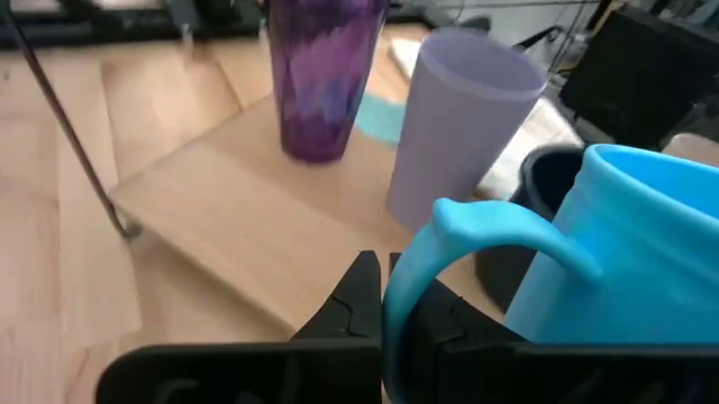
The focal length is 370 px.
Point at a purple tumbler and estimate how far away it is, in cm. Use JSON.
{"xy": [473, 118], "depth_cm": 20.3}
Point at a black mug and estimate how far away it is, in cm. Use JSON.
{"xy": [551, 167], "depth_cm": 25.1}
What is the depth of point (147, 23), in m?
0.498
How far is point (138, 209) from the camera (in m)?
0.264
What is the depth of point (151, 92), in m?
0.427
